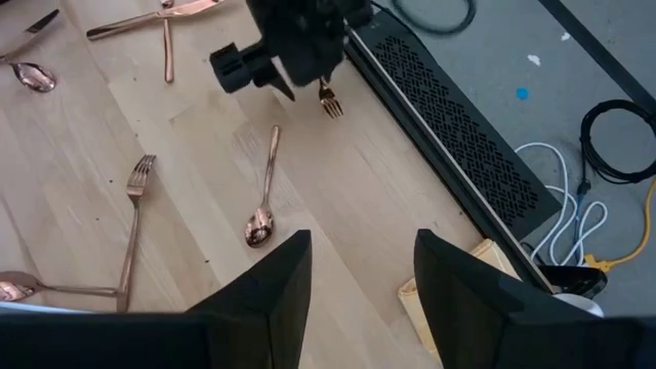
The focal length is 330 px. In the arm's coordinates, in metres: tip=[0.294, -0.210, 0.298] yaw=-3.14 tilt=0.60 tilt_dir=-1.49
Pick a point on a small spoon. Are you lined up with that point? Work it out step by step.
Small spoon: pixel (258, 232)
Where the gripper would land if lowered straight down: (351, 261)
Offset right in the image ≈ -0.115 m
Offset up in the image ≈ 0.035 m
Image right, in the arm's axes = (cos(yaw), sin(yaw)) = (cos(-3.14), sin(-3.14)) = (-1.000, -0.002)
Image up, in the arm's axes = (-sin(yaw), cos(yaw)) = (0.002, -1.000)
Move = offset right × image right + offset up × image up = -0.115 × (-1.000, -0.002) + 0.035 × (0.002, -1.000) = (0.115, -0.035) m
New position = tip + move = (0.294, -0.210) + (0.115, -0.035) = (0.409, -0.245) m
Distance to move = √(0.115² + (-0.035)²) = 0.120 m
Lined up (within 0.02 m)? 0.120 ≥ 0.02, so no
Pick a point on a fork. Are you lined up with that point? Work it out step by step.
Fork: pixel (139, 173)
Where the gripper would land if lowered straight down: (351, 261)
Offset right in the image ≈ -0.274 m
Offset up in the image ≈ 0.110 m
Image right, in the arm's axes = (cos(yaw), sin(yaw)) = (cos(-3.14), sin(-3.14)) = (-1.000, -0.002)
Image up, in the arm's axes = (-sin(yaw), cos(yaw)) = (0.002, -1.000)
Move = offset right × image right + offset up × image up = -0.274 × (-1.000, -0.002) + 0.110 × (0.002, -1.000) = (0.274, -0.109) m
New position = tip + move = (0.294, -0.210) + (0.274, -0.109) = (0.568, -0.319) m
Distance to move = √(0.274² + (-0.109)²) = 0.295 m
Lined up (within 0.02 m)? 0.295 ≥ 0.02, so no
